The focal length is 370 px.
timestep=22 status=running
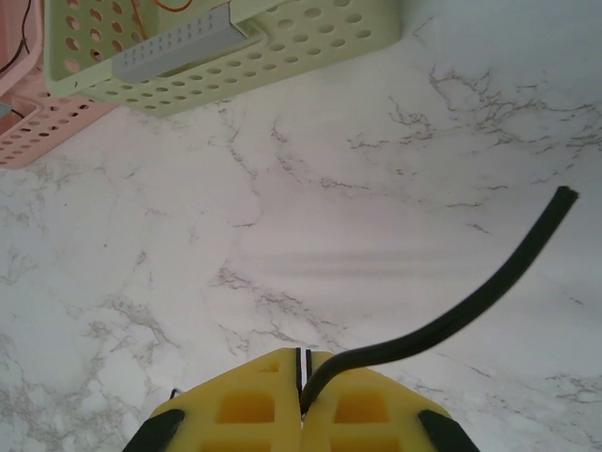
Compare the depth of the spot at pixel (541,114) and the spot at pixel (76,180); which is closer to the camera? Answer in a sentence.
Pretty sure it's the spot at pixel (541,114).
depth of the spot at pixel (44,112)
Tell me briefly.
Close to 303 mm.
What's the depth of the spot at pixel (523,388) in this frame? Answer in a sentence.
It's 171 mm away.
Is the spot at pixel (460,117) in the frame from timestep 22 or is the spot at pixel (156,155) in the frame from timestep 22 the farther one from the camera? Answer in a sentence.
The spot at pixel (156,155) in the frame from timestep 22 is farther.
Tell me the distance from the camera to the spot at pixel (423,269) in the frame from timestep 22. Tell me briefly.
Looks like 195 mm.
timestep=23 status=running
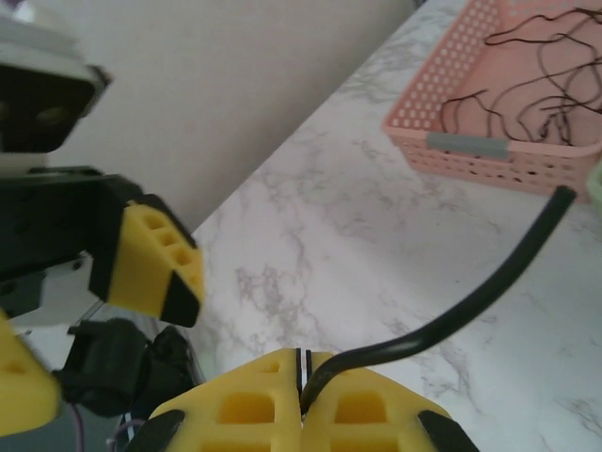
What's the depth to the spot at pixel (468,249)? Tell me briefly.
Roughly 373 mm.
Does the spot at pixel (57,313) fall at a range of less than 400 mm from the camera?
No
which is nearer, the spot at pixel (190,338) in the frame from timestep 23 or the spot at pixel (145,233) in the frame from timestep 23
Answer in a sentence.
The spot at pixel (145,233) in the frame from timestep 23 is closer.
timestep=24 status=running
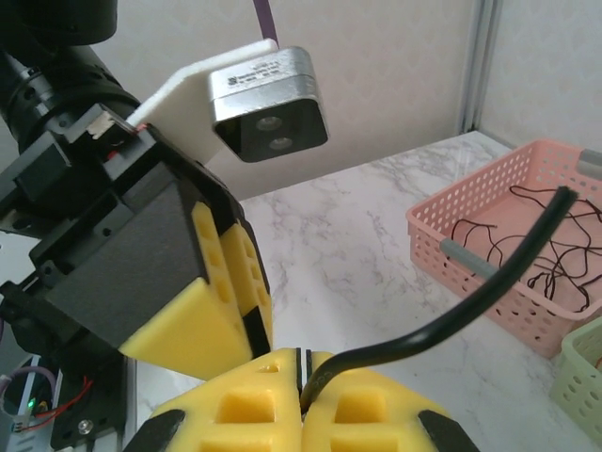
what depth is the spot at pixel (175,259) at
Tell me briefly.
Close to 117 mm.
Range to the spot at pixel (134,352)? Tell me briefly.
About 115 mm from the camera.
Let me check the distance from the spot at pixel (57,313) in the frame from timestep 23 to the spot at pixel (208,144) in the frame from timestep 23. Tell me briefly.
412 mm or so.
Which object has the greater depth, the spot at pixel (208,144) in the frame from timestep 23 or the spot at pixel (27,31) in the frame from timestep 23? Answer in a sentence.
My answer is the spot at pixel (208,144) in the frame from timestep 23.
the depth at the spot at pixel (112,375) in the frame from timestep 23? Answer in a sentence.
The camera is 371 mm from the spot at pixel (112,375) in the frame from timestep 23.
